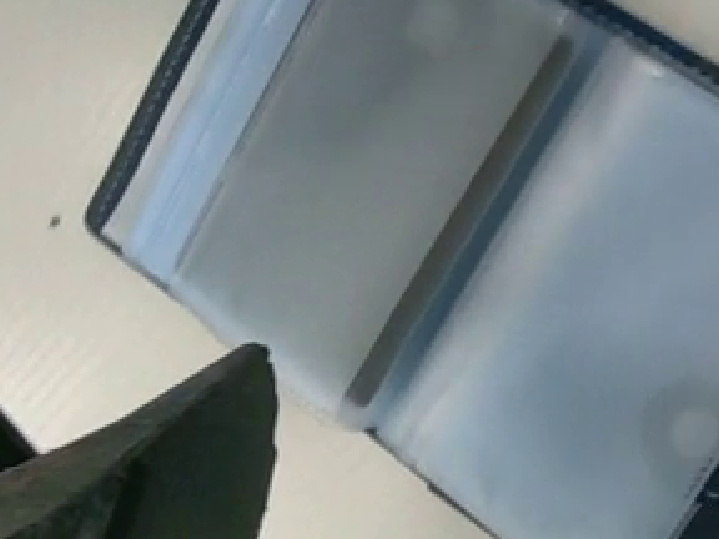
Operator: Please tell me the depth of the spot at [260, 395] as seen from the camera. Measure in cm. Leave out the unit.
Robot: 14.4
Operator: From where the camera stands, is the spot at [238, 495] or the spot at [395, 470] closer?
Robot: spot at [238, 495]
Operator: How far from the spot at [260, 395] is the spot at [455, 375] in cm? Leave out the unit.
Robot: 6.3
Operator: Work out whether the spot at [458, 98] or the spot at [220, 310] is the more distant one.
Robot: spot at [220, 310]
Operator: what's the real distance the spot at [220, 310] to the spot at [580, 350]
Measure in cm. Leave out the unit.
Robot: 8.2
